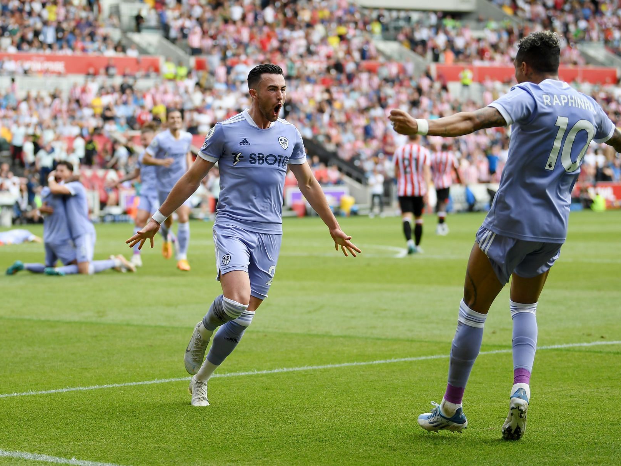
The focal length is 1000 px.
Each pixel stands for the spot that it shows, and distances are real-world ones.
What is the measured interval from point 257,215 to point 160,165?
374 inches

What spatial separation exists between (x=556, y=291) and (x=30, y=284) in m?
7.65

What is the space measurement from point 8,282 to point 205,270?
10.5 feet

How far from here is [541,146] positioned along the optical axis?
539 centimetres

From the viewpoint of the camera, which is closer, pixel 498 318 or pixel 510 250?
pixel 510 250

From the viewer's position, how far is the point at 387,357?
331 inches

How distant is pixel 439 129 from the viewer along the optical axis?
486 centimetres

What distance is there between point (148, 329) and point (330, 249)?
11414mm

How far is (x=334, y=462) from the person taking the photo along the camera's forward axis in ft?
16.4

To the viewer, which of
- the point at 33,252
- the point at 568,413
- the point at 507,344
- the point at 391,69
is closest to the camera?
the point at 568,413

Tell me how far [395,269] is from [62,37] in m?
27.0

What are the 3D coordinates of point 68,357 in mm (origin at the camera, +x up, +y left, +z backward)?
(-1061, 2069, -8580)

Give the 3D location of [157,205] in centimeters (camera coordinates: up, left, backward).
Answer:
(49, 270, -1771)

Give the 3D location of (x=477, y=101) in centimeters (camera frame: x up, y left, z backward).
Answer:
(657, -834, -4979)

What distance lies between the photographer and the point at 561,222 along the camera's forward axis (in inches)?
217

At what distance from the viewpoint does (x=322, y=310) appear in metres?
11.7

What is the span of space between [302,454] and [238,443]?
0.44 meters

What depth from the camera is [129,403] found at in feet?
21.6

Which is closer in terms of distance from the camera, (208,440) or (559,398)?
(208,440)

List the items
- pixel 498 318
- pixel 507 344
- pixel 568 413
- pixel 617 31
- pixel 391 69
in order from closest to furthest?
pixel 568 413 → pixel 507 344 → pixel 498 318 → pixel 391 69 → pixel 617 31

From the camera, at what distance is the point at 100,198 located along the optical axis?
35.1 meters

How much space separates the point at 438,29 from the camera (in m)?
55.2
